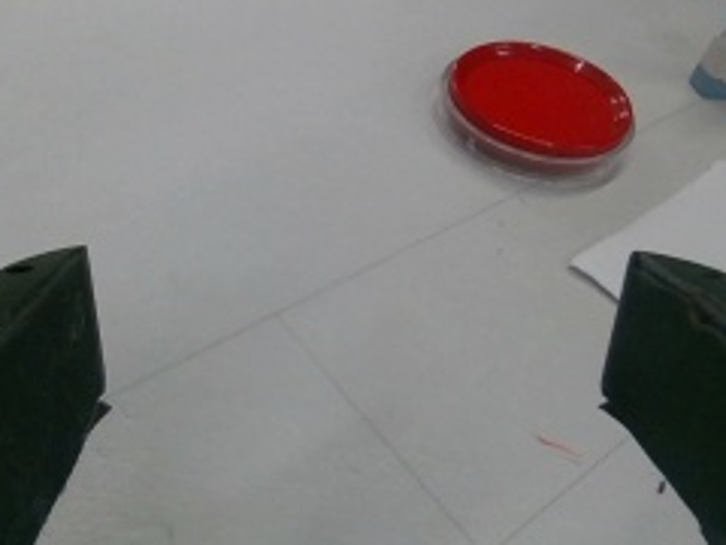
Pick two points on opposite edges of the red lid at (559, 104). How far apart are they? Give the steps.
Actual span ≈ 7.7 cm
Opposite edges: (448, 77), (633, 123)
Span in pixels = √((633 - 448)² + (123 - 77)²) = 191 px
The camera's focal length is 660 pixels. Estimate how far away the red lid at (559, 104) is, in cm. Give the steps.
Distance from the camera = focal length · actual span / span in pixels = 660 · 7.7 / 191 = 26.6 cm
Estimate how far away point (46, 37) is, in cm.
27.7
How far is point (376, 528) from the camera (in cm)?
16.6
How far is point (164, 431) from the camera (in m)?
0.175
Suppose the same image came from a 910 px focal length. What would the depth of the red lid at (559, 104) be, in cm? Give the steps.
Distance from the camera = focal length · actual span / span in pixels = 910 · 7.7 / 191 = 36.7 cm
